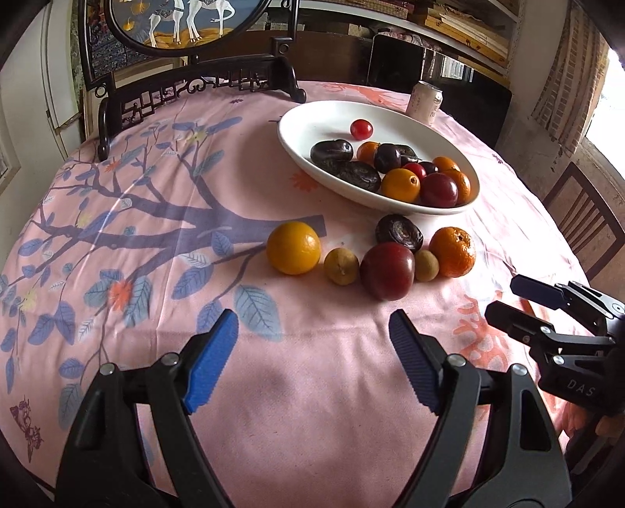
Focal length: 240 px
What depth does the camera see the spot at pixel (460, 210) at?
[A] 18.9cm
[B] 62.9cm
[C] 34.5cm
A
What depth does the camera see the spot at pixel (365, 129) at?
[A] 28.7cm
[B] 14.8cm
A
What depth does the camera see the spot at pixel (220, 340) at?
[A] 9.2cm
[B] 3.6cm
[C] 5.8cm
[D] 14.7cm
A
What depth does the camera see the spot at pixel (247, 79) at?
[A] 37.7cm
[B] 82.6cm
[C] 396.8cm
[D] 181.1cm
A
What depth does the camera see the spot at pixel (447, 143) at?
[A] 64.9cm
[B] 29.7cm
B
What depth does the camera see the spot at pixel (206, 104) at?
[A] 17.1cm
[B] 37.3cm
B
